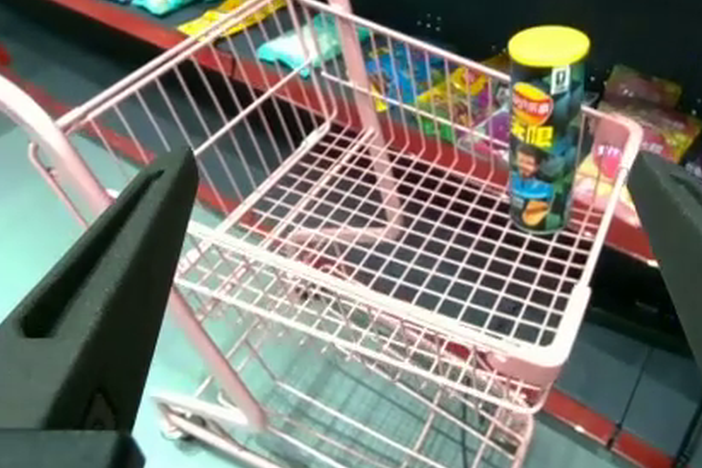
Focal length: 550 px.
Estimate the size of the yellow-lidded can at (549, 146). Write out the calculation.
Physical span ≈ 21.9 cm
Endpoints: (549, 26), (549, 234)
Apparent span = 234 - 26 = 208 px
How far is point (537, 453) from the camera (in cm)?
101.9
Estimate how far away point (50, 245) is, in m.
1.474
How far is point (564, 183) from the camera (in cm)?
56.3
